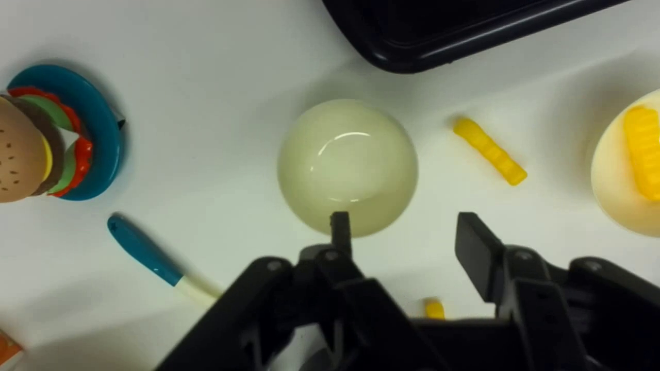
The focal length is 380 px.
<question>Point to the toy burger, then give the depth in centimetres.</question>
<answer>[23, 150], 23.1 centimeters</answer>
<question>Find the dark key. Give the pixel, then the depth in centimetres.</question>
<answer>I don't see any dark key in this image.</answer>
<question>Could you work out the distance between point [114, 154] and the white bowl seen at [348, 162], in centimetres? Reply in plain English.</question>
<answer>The real-world distance between point [114, 154] and the white bowl seen at [348, 162] is approximately 17.2 centimeters.</answer>
<question>At which pixel can you see a blue plate, and how far away, in centimetres?</question>
<answer>[95, 175], 27.9 centimeters</answer>
